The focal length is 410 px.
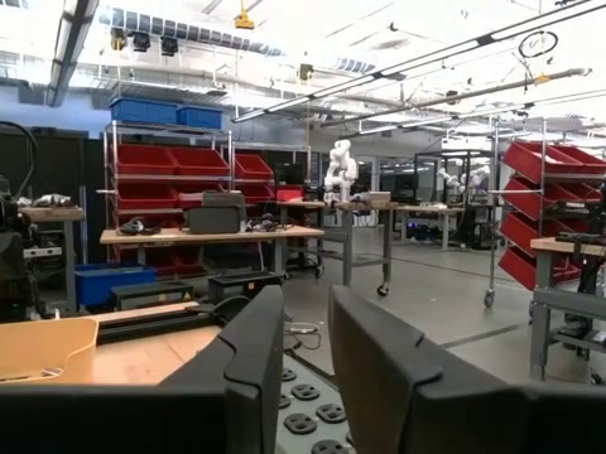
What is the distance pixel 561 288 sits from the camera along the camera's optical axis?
257.9 cm

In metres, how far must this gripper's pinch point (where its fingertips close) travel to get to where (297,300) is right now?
3.82

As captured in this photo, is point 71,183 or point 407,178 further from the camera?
point 407,178

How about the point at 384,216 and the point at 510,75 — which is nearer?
the point at 384,216

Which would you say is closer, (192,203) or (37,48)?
(192,203)

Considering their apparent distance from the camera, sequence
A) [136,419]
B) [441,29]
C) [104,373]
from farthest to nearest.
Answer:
1. [441,29]
2. [104,373]
3. [136,419]

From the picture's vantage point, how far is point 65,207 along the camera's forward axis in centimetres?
242.4

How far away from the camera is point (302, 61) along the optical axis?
453.8cm

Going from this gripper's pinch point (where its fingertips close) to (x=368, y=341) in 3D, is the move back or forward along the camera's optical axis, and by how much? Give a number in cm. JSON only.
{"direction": "back", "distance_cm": 3.2}

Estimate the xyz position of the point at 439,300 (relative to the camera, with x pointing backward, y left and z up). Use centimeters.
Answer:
(-399.0, -128.1, -70.0)

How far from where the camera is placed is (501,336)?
10.427ft

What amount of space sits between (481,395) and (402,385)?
0.02 m

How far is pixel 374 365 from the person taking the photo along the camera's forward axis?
0.244 ft

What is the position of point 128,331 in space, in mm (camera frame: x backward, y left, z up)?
(-720, 320, -190)

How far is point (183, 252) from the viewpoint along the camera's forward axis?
3454mm

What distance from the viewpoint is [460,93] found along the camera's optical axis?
5269mm

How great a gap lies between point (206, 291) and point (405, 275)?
2921mm

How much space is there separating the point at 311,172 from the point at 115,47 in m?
2.45

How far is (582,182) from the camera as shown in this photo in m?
3.41

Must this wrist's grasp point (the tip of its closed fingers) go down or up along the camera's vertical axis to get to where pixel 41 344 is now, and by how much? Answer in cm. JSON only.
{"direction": "down", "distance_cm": 15.3}

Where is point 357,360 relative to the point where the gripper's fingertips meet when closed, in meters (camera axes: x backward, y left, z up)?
(0.027, -0.010, -0.007)

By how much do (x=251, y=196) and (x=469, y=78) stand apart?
331.1cm

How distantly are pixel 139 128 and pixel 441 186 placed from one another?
4097 mm

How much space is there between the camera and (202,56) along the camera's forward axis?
180.33 inches

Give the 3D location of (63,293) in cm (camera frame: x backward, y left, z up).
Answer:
(-247.8, 152.9, -42.4)

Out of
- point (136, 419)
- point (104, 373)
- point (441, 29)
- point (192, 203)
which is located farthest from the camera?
point (441, 29)

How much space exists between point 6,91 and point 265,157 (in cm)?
287.3
